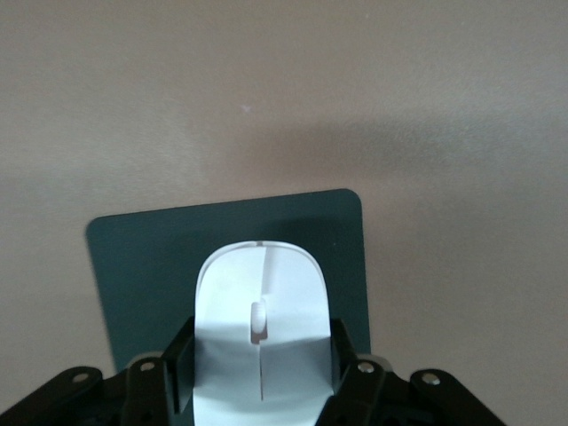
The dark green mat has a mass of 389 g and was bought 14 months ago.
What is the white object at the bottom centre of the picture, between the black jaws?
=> A computer mouse
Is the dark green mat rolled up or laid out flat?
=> Laid out flat
Does the mouse located at column 262, row 333 appear closer to the camera than the surface at column 521, row 97 in this picture? Return JSON.
=> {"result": true}
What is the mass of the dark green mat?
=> The dark green mat has a mass of 389 g.
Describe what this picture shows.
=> A white computer mouse sits between the black jaws of a gripper, above a dark green rounded mat lying on a plain beige surface.
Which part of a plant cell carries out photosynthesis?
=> Photosynthesis takes place in the chloroplasts.
Kindly provide the distance between the mouse located at column 262, row 333 and the surface at column 521, row 97. Measure in meters. Return JSON.
=> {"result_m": 0.201}
